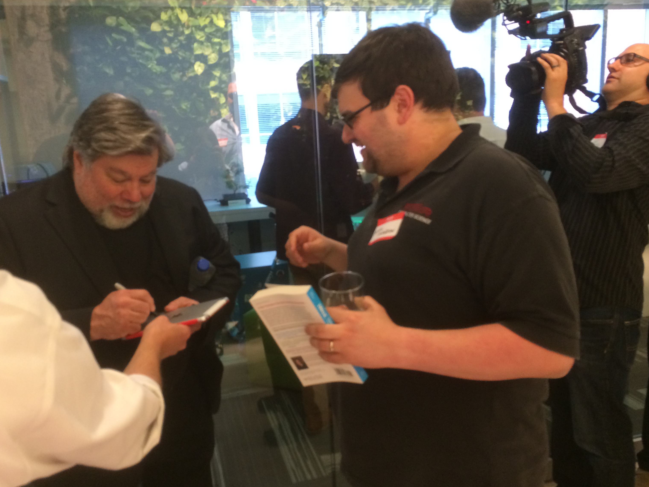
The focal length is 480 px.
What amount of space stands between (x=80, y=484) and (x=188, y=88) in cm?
147

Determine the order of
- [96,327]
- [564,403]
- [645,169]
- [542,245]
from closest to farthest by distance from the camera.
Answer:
[542,245] < [96,327] < [645,169] < [564,403]

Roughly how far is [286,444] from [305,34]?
6.12 feet

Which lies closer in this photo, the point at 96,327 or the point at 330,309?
the point at 330,309

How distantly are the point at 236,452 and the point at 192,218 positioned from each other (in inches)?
48.0

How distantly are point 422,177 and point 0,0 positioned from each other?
170 cm

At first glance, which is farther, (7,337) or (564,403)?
(564,403)

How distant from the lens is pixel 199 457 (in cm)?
172

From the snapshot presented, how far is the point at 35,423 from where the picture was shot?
562 millimetres

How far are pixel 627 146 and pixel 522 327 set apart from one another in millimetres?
1011

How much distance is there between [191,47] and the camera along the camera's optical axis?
6.36 ft

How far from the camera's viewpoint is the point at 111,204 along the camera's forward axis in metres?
1.42

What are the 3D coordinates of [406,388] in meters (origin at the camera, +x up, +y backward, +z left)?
(-0.31, -1.03, -0.18)

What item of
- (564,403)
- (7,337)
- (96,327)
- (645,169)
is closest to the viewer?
(7,337)

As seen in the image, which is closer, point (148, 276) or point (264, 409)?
point (148, 276)

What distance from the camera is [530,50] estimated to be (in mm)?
1879

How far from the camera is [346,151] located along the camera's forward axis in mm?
2097

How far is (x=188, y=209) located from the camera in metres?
1.62

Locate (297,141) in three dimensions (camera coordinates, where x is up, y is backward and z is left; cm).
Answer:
(45, -208, 12)

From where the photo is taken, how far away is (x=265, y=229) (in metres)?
2.16

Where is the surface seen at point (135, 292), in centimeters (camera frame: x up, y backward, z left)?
(-13, -125, 50)

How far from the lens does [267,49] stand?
6.54 feet

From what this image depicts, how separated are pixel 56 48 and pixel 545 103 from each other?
178 cm
